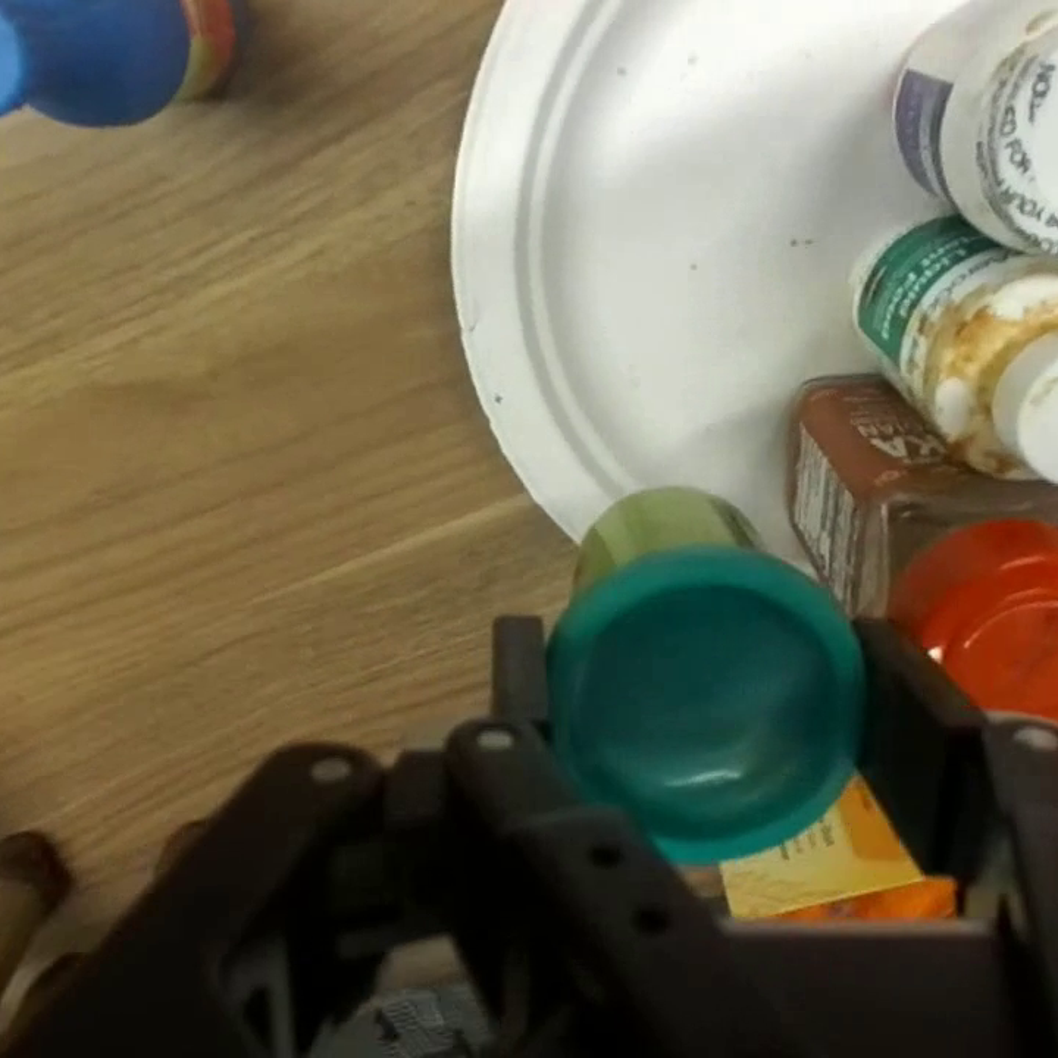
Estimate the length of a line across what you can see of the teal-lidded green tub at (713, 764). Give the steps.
True span ≈ 4.9 cm
Opposite edges: (580, 586), (832, 802)
Span in pixels = √((832 − 580)² + (802 − 586)²) = 332 px
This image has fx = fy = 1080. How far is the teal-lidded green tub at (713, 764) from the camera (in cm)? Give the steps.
Distance = focal length × true span / span in pixels = 1080 × 4.9 / 332 = 15.9 cm
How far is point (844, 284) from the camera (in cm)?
27.3
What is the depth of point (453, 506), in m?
0.31
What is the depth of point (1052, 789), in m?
0.11
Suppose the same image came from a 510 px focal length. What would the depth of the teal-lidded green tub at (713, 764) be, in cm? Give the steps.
Distance = focal length × true span / span in pixels = 510 × 4.9 / 332 = 7.5 cm
